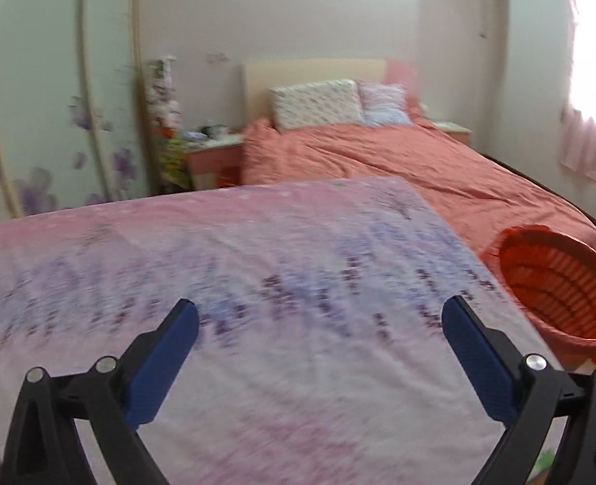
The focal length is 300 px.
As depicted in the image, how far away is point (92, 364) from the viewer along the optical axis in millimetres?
235

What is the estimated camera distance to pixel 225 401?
21.6 centimetres

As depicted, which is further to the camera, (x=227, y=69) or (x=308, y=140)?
(x=227, y=69)

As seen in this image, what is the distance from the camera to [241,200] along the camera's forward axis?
532 millimetres

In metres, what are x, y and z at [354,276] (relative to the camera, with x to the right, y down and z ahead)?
(0.065, 0.040, 0.342)

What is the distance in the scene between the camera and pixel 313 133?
6.209 feet

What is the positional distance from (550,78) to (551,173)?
0.897 metres

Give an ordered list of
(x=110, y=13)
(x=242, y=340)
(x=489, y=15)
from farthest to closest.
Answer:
(x=489, y=15) > (x=110, y=13) > (x=242, y=340)

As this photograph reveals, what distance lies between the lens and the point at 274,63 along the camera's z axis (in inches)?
76.77

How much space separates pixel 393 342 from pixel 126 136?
2.123 metres

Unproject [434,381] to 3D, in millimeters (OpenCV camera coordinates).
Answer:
(115, 123, 217)

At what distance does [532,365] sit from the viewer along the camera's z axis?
59 millimetres

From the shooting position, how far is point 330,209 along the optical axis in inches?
19.07

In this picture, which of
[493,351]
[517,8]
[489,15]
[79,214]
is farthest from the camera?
[489,15]

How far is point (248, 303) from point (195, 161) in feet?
6.261

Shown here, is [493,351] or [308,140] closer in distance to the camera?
[493,351]

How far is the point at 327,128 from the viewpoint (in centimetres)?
196.8

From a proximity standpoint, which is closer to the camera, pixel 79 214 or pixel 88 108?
pixel 79 214

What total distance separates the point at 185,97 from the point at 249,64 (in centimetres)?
56.8

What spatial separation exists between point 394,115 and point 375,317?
2.182m

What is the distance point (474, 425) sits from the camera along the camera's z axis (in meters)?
0.170

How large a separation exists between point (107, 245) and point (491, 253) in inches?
23.89

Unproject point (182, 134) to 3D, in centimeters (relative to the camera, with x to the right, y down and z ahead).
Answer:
(-92.6, -82.4, 209.8)
